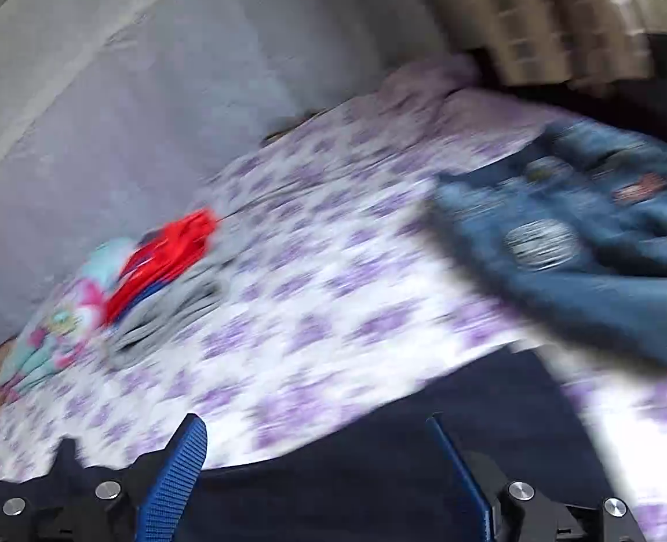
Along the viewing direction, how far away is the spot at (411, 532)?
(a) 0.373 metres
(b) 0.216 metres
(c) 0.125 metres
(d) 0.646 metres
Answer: c
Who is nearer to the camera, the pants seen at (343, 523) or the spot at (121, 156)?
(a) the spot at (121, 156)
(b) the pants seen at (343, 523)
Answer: b
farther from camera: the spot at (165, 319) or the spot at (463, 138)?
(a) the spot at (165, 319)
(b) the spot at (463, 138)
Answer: b
